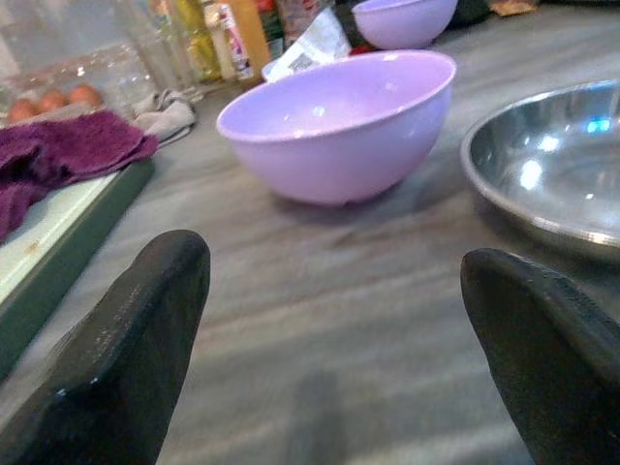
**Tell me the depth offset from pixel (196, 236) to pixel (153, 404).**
-2.7 cm

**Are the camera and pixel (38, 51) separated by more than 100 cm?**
no

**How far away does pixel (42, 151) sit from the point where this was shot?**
34.0 cm

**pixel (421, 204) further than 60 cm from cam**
no

